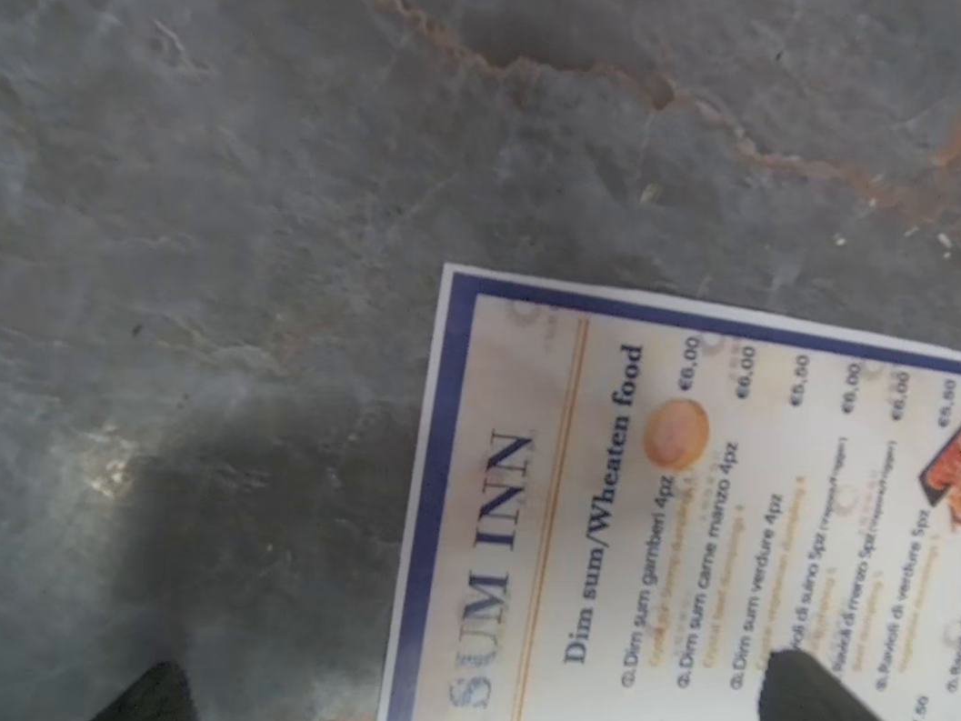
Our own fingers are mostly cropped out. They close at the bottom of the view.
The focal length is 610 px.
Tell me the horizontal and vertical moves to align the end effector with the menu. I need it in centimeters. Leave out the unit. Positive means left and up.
[-4.7, 1.2]
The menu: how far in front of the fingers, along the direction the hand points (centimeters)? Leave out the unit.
3.4
